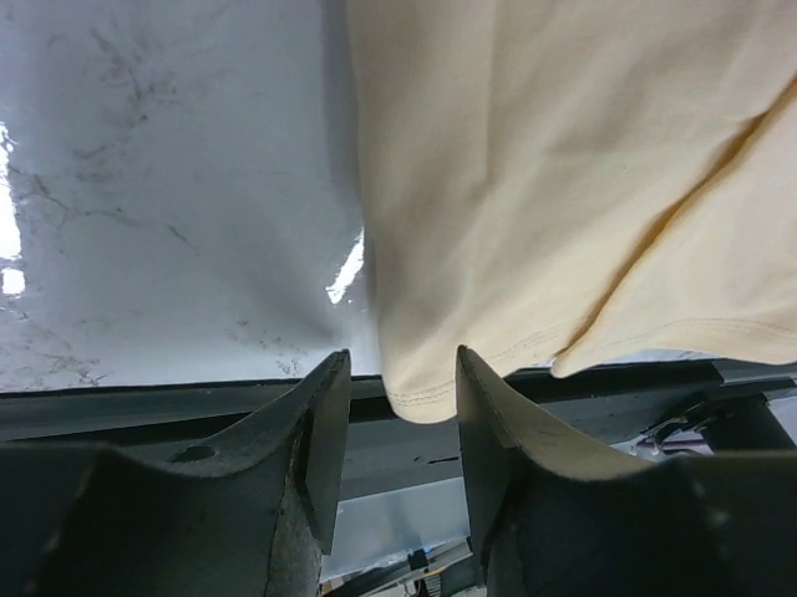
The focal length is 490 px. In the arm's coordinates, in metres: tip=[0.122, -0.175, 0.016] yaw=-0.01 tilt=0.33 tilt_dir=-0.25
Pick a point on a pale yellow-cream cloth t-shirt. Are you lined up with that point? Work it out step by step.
Pale yellow-cream cloth t-shirt: pixel (579, 162)
Where the gripper would land: (399, 359)
Error right in the picture ≈ 0.042 m
Error up in the picture ≈ 0.063 m
Picture right, in the arm's axes = (cos(yaw), sin(yaw)) = (cos(-0.01), sin(-0.01)) = (1.000, -0.010)
Picture up, in the arm's axes = (-sin(yaw), cos(yaw)) = (0.010, 1.000)
Move = error right × picture right + error up × picture up = 0.042 × (1.000, -0.010) + 0.063 × (0.010, 1.000) = (0.043, 0.063) m
New position = tip + move = (0.122, -0.175) + (0.043, 0.063) = (0.165, -0.112) m
Length of the move = √(0.043² + 0.063²) = 0.076 m
Lined up (within 0.02 m)? 0.076 ≥ 0.02, so no
